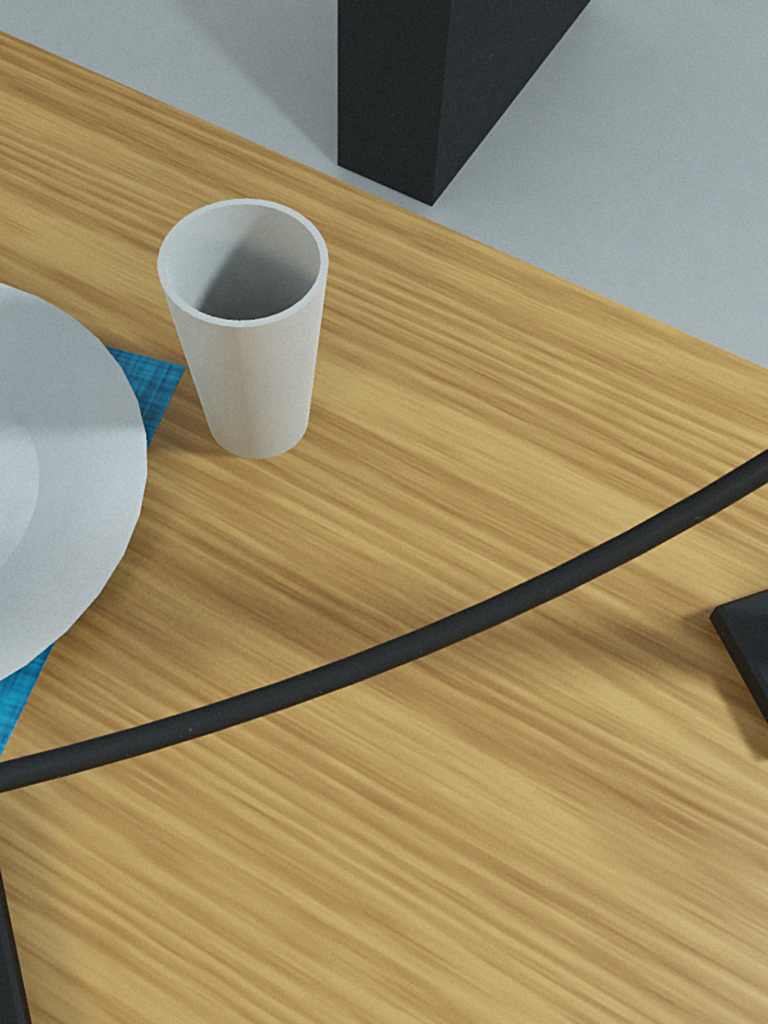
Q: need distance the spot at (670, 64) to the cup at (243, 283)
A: roughly 155.0 centimeters
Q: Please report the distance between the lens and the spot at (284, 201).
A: The camera is 62.6 centimeters from the spot at (284, 201).
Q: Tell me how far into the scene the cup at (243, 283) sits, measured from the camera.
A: 51.5 centimeters, roughly.
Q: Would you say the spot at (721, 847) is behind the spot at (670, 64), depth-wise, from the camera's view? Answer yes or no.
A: no
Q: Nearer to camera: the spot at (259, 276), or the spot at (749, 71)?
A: The nearer one is the spot at (259, 276).
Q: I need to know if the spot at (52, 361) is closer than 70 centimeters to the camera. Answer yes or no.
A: yes
